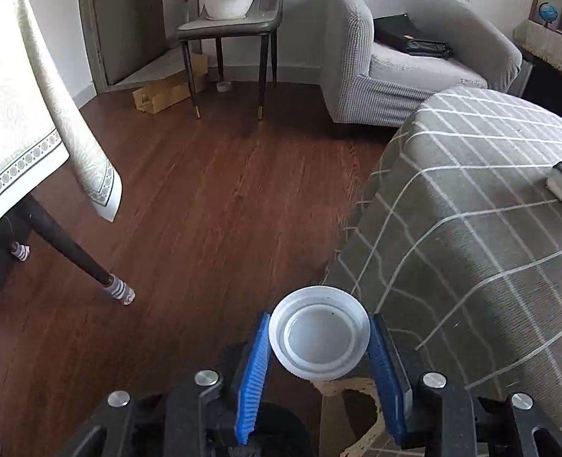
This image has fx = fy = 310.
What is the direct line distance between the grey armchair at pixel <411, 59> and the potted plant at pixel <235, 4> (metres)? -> Somewhere around 0.751 m.
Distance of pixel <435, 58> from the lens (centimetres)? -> 94.1 cm or so.
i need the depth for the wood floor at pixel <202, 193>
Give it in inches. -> The camera is 37.8 in from the wood floor at pixel <202, 193>.
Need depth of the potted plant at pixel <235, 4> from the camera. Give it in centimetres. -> Its depth is about 102.1 cm.
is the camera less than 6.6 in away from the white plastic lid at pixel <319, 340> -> yes
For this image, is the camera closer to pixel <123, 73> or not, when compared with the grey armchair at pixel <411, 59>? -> no
